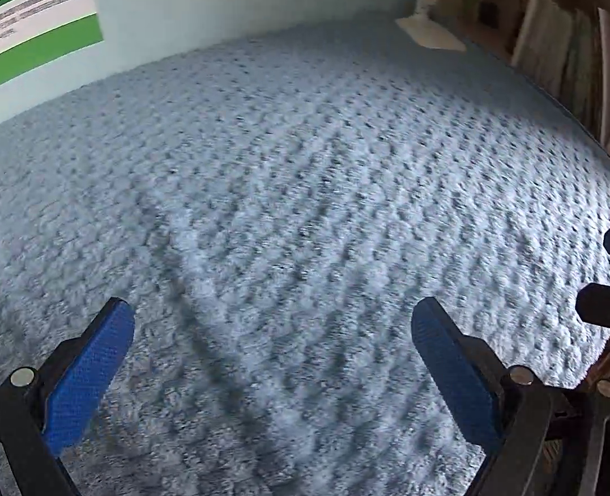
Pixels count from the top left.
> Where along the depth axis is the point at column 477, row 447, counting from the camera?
22.3 cm
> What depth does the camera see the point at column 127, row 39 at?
43.9 cm
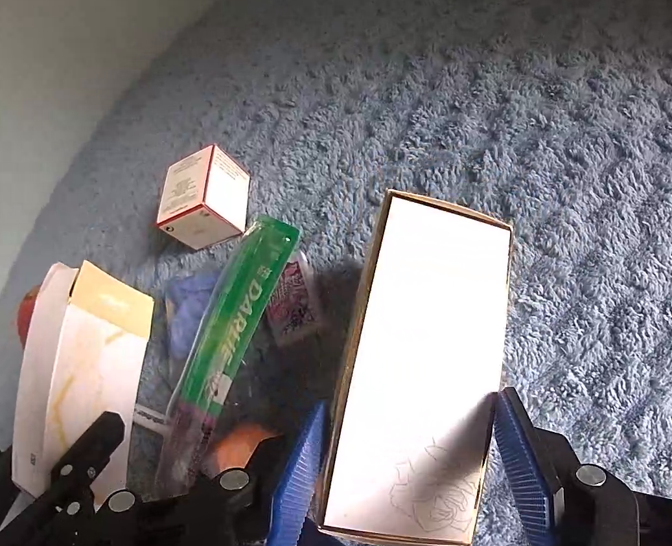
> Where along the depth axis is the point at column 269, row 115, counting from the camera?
20.7 cm
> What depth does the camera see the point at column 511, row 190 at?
13.5 cm
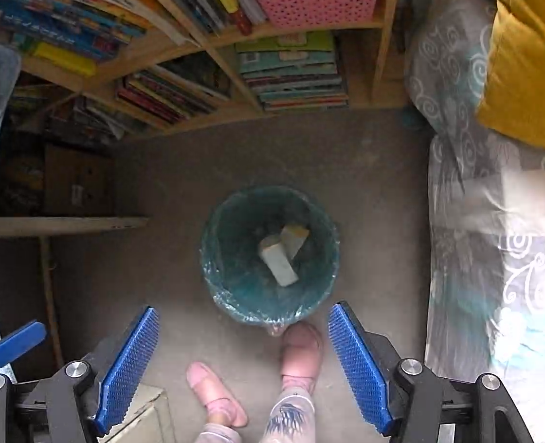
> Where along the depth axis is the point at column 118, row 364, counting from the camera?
7.0 cm
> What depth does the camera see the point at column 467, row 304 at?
38.2 cm
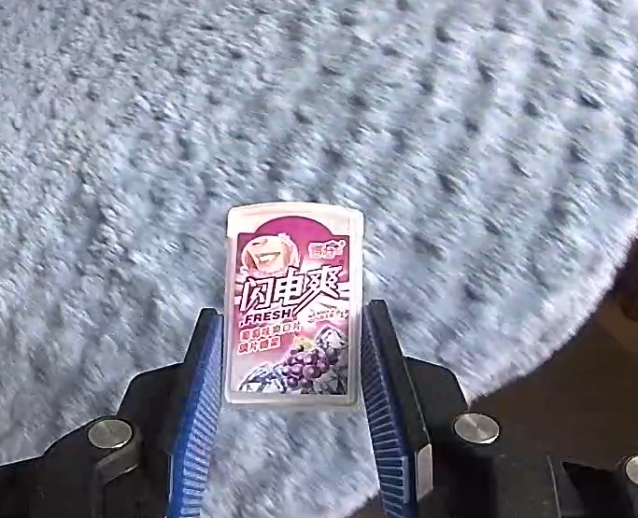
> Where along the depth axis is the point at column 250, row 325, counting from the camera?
12.4 cm
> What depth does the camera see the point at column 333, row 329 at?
12.4 cm
